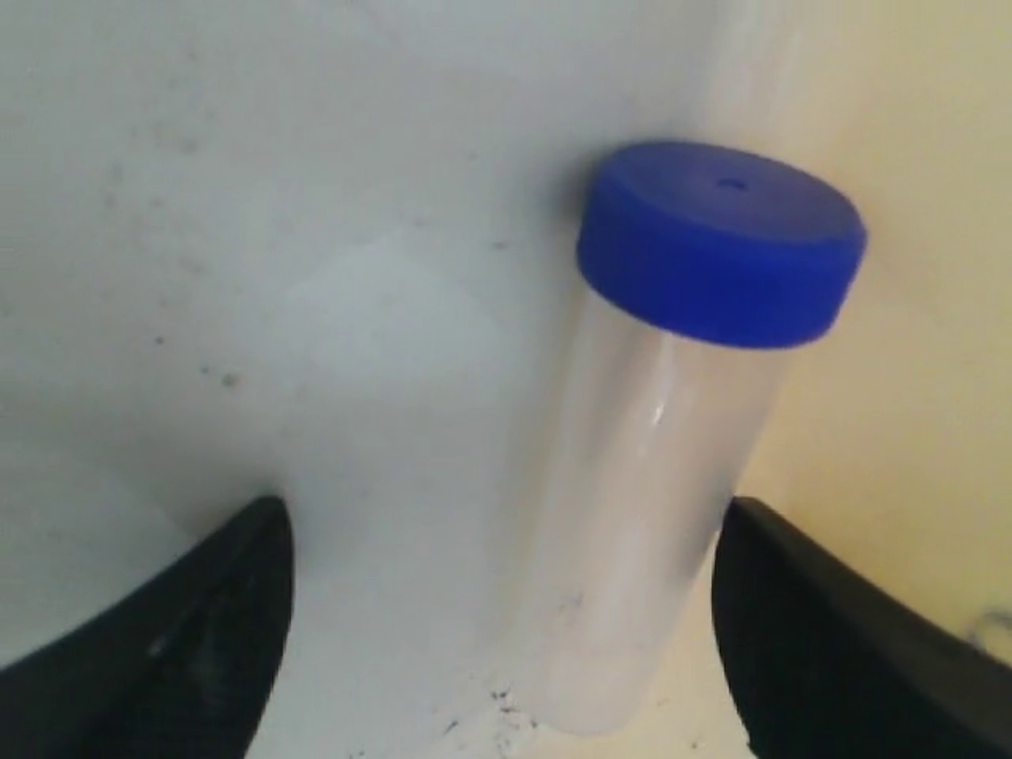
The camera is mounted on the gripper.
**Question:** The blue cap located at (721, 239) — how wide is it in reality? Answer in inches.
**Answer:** 1.3 in.

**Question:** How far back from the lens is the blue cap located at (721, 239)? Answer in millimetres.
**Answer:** 84 mm.

